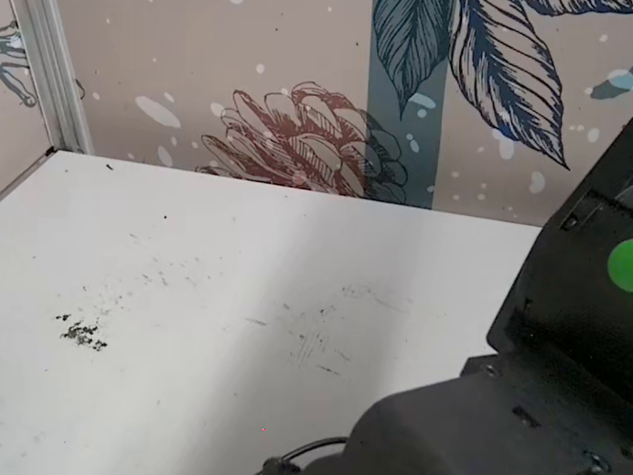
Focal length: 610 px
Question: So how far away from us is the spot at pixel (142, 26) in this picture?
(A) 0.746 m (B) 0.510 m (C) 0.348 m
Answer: A

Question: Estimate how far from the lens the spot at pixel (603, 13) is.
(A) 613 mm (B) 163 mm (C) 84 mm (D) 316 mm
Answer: A

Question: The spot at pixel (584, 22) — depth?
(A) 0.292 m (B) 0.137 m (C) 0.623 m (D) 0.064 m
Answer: C

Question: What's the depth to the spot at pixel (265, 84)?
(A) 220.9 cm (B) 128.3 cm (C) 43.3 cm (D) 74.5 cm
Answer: D

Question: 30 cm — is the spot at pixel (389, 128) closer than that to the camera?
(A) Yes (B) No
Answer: B

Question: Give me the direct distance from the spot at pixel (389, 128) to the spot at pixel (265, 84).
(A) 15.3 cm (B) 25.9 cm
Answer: A

